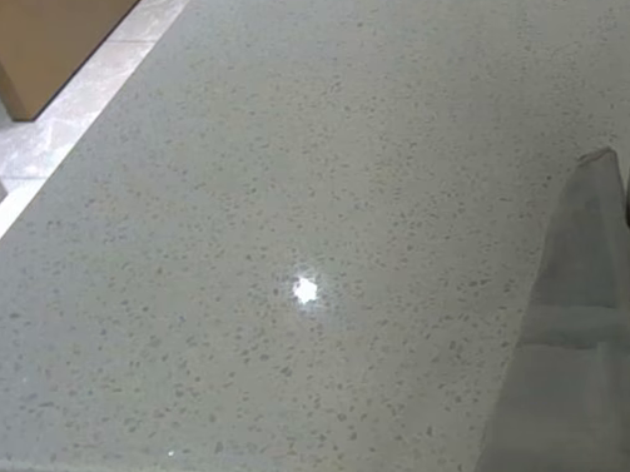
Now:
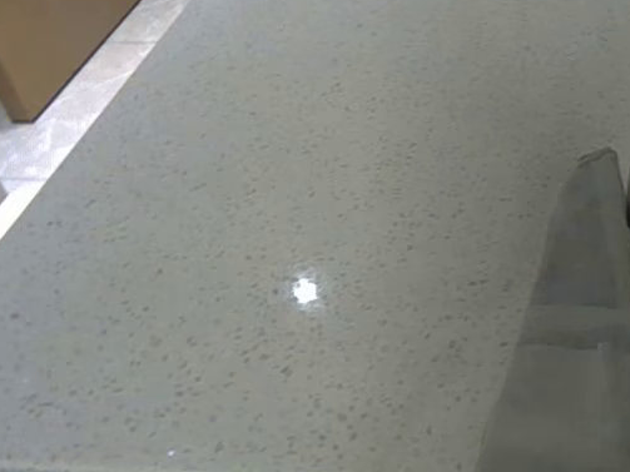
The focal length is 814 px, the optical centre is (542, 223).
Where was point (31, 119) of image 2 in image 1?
[32, 118]
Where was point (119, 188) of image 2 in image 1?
[119, 187]
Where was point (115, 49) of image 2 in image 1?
[116, 48]
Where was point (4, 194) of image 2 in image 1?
[4, 193]
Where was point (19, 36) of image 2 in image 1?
[19, 35]
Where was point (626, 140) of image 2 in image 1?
[627, 140]
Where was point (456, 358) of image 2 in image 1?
[456, 359]
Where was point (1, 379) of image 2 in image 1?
[1, 379]
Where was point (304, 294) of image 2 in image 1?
[305, 294]
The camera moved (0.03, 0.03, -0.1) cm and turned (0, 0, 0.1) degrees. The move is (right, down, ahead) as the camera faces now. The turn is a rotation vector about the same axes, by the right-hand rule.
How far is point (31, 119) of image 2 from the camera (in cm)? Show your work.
Match in image 1: (32, 118)
Lens distortion: small
With the camera's turn undone = (32, 118) rotated by (0, 0, -0.1) degrees = (32, 119)
Shift in x = 32 − 31 = 1 px, too small to triangulate
Depth ≈ 175.9 cm
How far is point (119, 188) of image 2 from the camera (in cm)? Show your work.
Match in image 1: (119, 187)
Lens distortion: small
With the camera's turn undone = (119, 187) rotated by (0, 0, -0.1) degrees = (119, 188)
Shift in x = 119 − 119 = 0 px, too small to triangulate
Depth ≈ 47.6 cm
